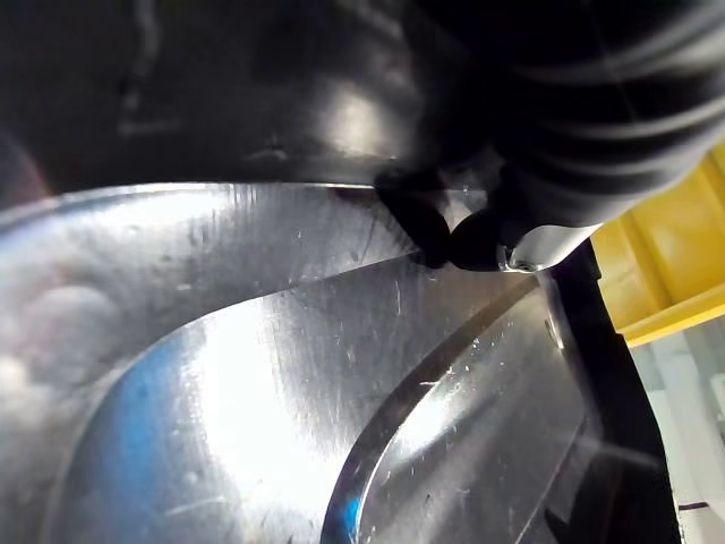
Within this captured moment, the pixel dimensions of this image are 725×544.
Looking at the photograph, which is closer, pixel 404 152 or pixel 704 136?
pixel 704 136

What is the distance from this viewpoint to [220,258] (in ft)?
0.269

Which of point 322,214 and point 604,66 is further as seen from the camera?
point 322,214

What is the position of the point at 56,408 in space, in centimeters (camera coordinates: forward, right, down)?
(6.2, -5.7, 2.3)

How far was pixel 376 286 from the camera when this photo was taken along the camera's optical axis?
0.103m

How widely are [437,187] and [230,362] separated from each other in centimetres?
8.1

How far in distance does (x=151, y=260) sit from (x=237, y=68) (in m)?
0.043

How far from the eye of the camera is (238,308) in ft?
0.277

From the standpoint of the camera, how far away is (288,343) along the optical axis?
0.087 meters

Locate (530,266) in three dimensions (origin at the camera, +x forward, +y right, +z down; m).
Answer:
(0.114, 0.054, -0.005)

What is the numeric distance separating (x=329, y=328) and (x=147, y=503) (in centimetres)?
5.3

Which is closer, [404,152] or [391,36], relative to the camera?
[391,36]

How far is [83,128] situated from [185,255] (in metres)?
0.029

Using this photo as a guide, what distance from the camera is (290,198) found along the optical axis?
0.299 ft

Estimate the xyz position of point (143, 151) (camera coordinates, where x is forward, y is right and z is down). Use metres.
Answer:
(0.069, -0.045, -0.026)

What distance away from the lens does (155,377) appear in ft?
0.242

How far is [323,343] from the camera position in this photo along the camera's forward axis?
90 mm

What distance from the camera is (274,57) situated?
6.2 cm

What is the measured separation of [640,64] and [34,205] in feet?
0.351

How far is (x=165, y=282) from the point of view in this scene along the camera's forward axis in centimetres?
7.5

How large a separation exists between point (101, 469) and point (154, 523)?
0.029 metres
